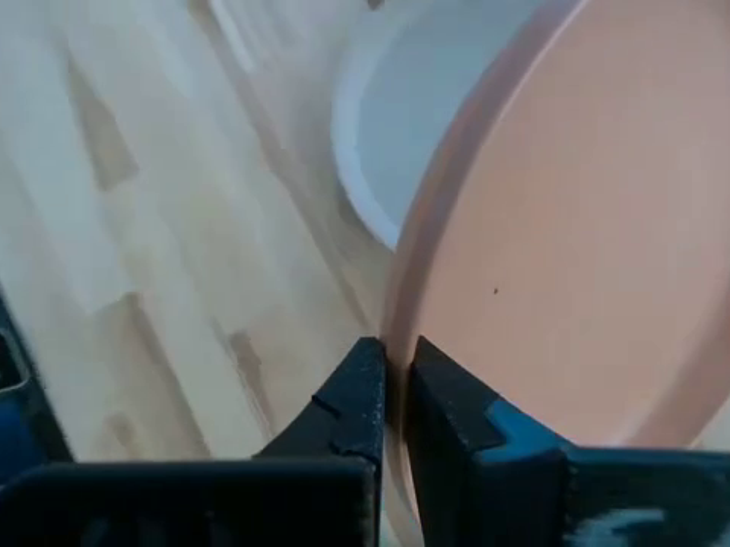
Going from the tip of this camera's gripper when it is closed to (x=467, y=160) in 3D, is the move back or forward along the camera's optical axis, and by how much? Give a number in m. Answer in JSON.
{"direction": "back", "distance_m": 0.024}

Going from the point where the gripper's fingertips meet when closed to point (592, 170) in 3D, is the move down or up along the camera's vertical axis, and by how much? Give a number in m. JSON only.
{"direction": "up", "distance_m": 0.046}

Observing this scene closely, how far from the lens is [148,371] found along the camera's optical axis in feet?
1.067

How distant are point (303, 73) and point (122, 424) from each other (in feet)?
0.860

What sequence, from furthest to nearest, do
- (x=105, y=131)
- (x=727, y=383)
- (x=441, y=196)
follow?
(x=105, y=131) > (x=727, y=383) > (x=441, y=196)

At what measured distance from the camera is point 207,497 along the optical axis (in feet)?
0.114

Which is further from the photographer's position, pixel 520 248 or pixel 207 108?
pixel 207 108

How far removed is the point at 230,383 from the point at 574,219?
24.8 centimetres

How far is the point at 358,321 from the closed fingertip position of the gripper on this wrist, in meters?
0.198

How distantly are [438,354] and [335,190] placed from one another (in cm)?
22.7

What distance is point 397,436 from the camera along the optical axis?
95 mm

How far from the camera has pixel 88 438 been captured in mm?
331

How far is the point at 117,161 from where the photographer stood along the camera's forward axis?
329 mm

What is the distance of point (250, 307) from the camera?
316 mm

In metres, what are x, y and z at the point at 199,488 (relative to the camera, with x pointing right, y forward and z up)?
(-0.012, 0.035, -0.015)

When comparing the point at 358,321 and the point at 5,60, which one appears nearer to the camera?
the point at 358,321

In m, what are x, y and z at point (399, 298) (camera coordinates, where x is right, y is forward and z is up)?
(0.006, 0.092, -0.005)

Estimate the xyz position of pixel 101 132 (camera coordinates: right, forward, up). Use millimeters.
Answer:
(-181, 330, 96)

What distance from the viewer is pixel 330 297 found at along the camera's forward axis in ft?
1.015

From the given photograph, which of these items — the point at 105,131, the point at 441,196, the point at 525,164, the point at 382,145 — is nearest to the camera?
the point at 441,196

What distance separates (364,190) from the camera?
0.300 m

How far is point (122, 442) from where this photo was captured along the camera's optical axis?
32.7cm

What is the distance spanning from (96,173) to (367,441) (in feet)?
1.107

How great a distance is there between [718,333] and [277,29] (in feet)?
0.945

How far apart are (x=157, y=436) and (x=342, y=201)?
7.85 inches

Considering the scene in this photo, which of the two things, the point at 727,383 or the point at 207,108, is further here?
the point at 207,108

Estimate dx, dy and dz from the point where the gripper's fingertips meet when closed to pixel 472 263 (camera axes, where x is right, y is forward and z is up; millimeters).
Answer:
(19, 8, 21)
